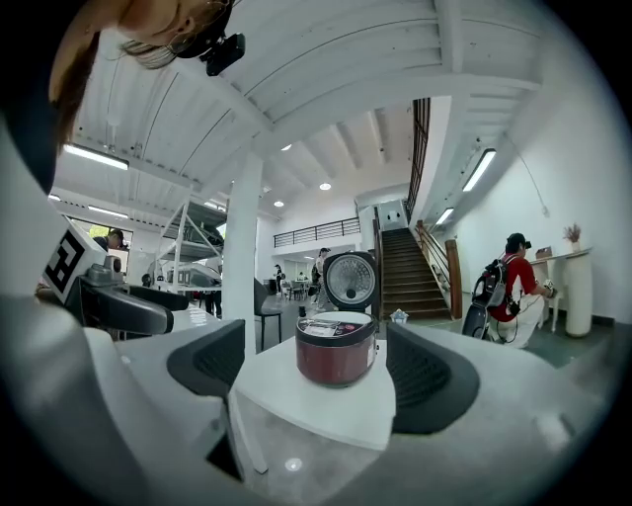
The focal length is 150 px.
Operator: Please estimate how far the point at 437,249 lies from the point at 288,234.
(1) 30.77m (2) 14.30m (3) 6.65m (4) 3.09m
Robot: 3
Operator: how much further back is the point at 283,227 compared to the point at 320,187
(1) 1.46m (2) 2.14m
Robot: 1
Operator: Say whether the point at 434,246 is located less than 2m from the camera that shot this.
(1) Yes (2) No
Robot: 2
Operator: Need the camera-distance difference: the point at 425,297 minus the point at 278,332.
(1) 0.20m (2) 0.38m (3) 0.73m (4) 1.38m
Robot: 3
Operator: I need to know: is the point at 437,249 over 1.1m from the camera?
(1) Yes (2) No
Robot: 1
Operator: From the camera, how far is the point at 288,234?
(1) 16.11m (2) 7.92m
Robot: 2
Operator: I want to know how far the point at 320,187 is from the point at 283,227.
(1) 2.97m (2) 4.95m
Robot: 1
